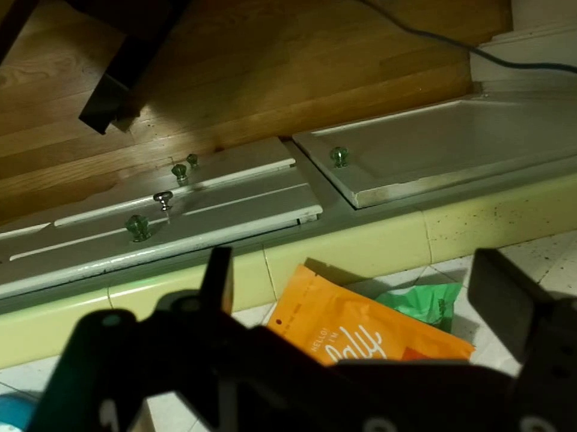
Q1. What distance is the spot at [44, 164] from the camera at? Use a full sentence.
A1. The camera sees the spot at [44, 164] at a depth of 1.312 meters.

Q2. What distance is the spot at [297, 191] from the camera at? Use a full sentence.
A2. The camera sees the spot at [297, 191] at a depth of 0.615 meters.

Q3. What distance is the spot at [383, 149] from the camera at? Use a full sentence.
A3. The camera sees the spot at [383, 149] at a depth of 0.775 meters.

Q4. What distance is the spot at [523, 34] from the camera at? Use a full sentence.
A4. The camera sees the spot at [523, 34] at a depth of 1.127 meters.

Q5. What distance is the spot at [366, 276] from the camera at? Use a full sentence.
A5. The camera sees the spot at [366, 276] at a depth of 0.425 meters.

